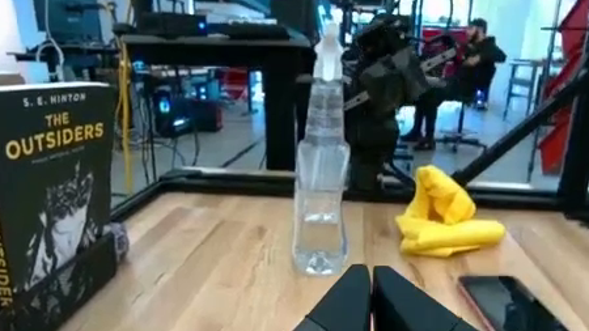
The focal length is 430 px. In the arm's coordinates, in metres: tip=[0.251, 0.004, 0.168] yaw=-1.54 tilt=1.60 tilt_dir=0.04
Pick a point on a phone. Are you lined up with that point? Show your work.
Phone: at (521, 325)
Spot straight below the gripper: below the picture
Error right in the picture ≈ 0.174 m
Error up in the picture ≈ 0.257 m
Picture right, in the arm's axes = (cos(yaw), sin(yaw)) = (cos(-1.54), sin(-1.54)) = (0.031, -1.000)
Picture up, in the arm's axes = (-sin(yaw), cos(yaw)) = (1.000, 0.031)
Move = error right · picture right + error up · picture up = 0.174 · (0.031, -1.000) + 0.257 · (1.000, 0.031) = (0.262, -0.166) m
Goal = tip + move = (0.251, 0.004) + (0.262, -0.166) = (0.513, -0.162) m
Length of the move = √(0.262² + (-0.166)²) = 0.310 m
Lined up (within 0.02 m)? 0.310 ≥ 0.02, so no
